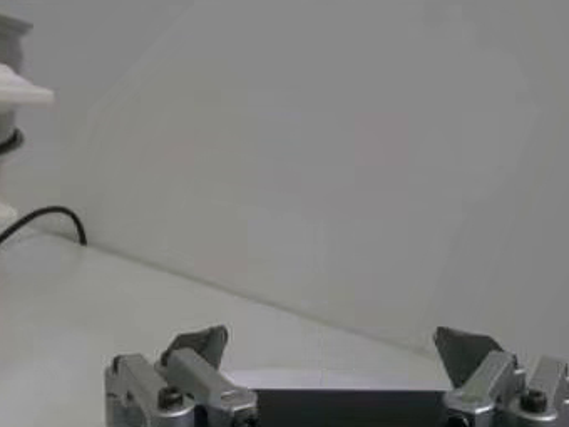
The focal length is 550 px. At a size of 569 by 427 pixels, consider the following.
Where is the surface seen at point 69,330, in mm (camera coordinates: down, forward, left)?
(91, 435, 168)

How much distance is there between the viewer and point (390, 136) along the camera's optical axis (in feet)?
1.632

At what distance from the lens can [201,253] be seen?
581mm

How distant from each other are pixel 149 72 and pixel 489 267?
1.269 feet

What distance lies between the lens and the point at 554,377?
15.9cm

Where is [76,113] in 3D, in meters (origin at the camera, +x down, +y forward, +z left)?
(-0.110, 0.605, 0.227)

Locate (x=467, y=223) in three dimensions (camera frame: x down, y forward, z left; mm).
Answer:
(9, 487, -165)

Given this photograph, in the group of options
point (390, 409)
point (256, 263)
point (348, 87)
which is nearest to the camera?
point (390, 409)

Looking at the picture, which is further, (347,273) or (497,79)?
(347,273)

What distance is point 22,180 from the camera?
643 mm

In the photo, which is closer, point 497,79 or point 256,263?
point 497,79

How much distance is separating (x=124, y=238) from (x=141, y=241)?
0.021 meters

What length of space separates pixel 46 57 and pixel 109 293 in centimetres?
28.1

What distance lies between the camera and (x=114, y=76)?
584mm

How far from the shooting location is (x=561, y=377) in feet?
0.522

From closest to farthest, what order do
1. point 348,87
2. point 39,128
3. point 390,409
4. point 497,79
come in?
point 390,409 → point 497,79 → point 348,87 → point 39,128

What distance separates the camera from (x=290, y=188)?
537 mm

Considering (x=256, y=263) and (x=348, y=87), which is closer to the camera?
(x=348, y=87)

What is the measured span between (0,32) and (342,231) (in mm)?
332

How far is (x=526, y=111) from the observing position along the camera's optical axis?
0.456 meters

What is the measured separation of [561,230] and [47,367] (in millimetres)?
419

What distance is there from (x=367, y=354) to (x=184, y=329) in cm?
16.6

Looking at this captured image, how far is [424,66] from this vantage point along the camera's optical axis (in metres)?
0.478
